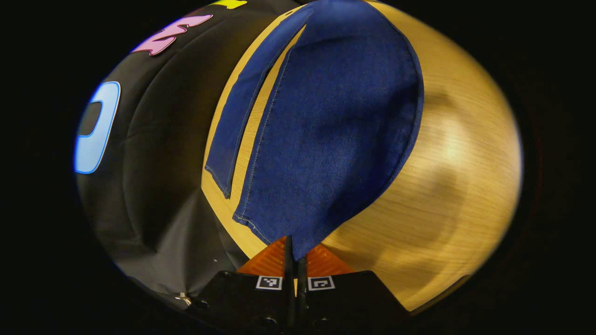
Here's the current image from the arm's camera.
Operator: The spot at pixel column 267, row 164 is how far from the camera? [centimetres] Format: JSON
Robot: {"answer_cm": 15.6}
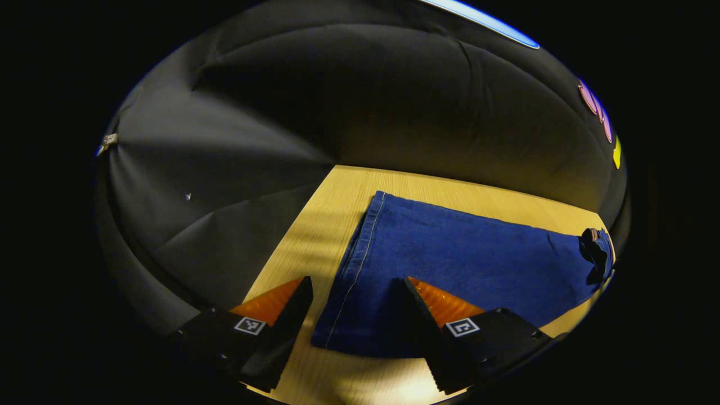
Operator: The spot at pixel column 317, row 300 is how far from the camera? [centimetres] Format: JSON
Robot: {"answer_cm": 13.9}
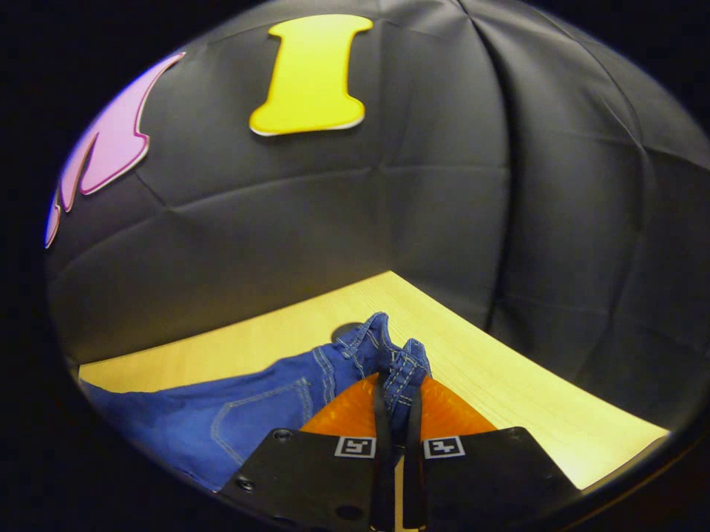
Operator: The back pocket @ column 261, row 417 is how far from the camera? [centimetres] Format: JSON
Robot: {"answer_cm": 15.1}
